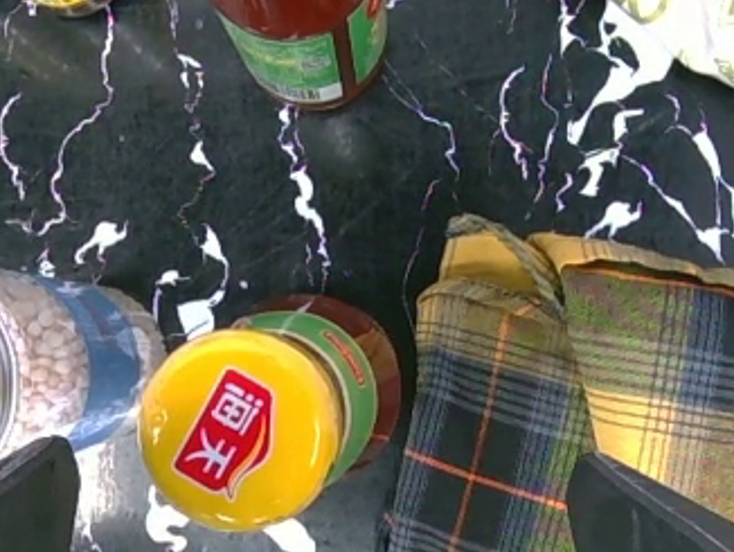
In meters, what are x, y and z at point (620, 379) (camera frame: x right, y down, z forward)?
(0.079, 0.033, 0.276)

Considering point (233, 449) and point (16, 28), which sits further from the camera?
point (16, 28)

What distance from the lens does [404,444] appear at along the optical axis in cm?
32.5

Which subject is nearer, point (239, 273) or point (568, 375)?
point (568, 375)

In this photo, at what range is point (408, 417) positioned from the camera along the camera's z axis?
0.32 meters

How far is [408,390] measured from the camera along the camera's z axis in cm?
32.4

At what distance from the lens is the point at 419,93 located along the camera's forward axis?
1.091 feet

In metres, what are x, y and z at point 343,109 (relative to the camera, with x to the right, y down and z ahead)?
(-0.009, -0.061, 0.333)

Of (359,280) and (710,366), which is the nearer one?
(710,366)

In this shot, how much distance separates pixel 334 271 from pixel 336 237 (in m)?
0.01

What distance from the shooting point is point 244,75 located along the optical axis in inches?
13.23

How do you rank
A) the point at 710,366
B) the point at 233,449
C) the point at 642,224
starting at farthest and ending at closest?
1. the point at 642,224
2. the point at 710,366
3. the point at 233,449

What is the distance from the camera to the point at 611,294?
283 millimetres

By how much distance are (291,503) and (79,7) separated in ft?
0.82

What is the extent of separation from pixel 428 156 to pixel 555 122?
4.7 centimetres

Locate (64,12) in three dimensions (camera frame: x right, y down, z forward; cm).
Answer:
(-11.2, -9.6, 32.9)

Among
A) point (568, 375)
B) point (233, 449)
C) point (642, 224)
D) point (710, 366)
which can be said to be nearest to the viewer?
point (233, 449)

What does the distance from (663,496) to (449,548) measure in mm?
188

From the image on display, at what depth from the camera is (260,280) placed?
1.084ft

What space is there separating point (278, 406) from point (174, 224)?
20.8cm

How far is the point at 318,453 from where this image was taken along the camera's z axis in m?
0.14

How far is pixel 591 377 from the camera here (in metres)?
0.28
